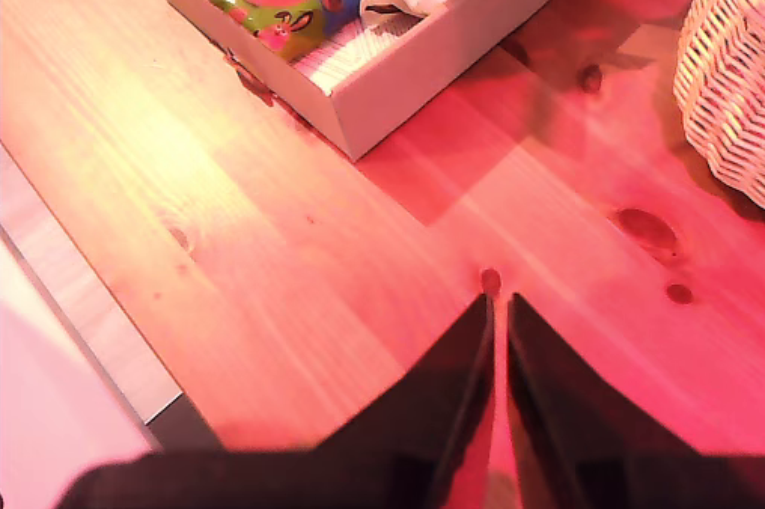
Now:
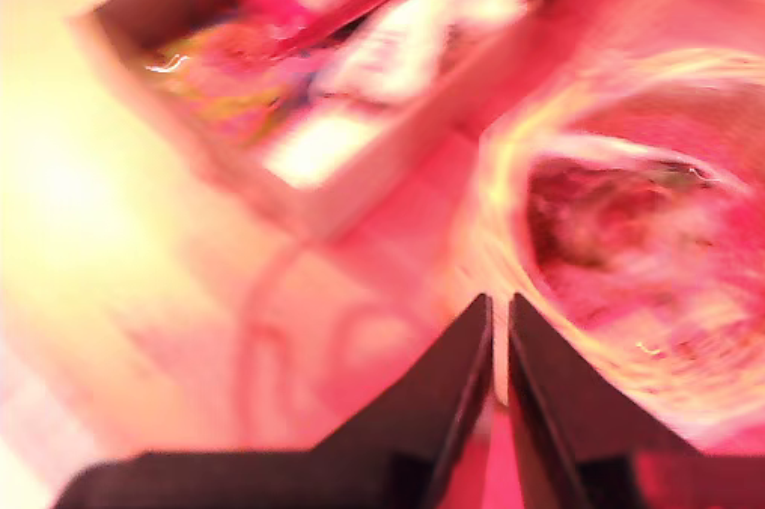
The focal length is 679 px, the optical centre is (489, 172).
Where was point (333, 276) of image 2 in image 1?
[368, 186]
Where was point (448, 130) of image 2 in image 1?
[493, 45]
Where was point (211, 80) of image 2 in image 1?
out of view
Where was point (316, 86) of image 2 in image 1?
out of view
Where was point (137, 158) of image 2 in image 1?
[189, 66]
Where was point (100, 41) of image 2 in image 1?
out of view
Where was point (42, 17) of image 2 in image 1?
out of view
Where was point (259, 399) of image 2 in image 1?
[289, 299]
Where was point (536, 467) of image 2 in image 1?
on the gripper
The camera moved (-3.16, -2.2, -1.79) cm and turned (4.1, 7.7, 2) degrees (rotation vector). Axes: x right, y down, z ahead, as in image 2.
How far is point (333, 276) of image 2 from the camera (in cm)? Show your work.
Same point in image 1: (368, 186)
Lens distortion: small
With the camera's turn undone = (368, 186) rotated by (-4.1, -7.7, -2) degrees = (272, 242)
Shift in x = 272 - 333 = -61 px
Pixels from centre = 272 - 489 = -217 px
Depth = (focal length * move right - pixels from centre * move ahead) / shift = (679 * (-3.16) - (-217) * (-1.79)) / (-61) = (-2145.64 - 388.43) / (-61) = -2534.07 / (-61) = 41.5 cm
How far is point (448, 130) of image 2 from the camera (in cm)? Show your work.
Same point in image 1: (493, 45)
Lens distortion: small
With the camera's turn undone = (493, 45) rotated by (-4.1, -7.7, -2) degrees = (398, 95)
Shift in x = 398 - 448 = -50 px
Pixels from centre = 398 - 489 = -91 px
Depth = (focal length * move right - pixels from centre * move ahead) / shift = (679 * (-3.16) - (-91) * (-1.79)) / (-50) = (-2145.64 - 162.89) / (-50) = -2308.53 / (-50) = 46.2 cm
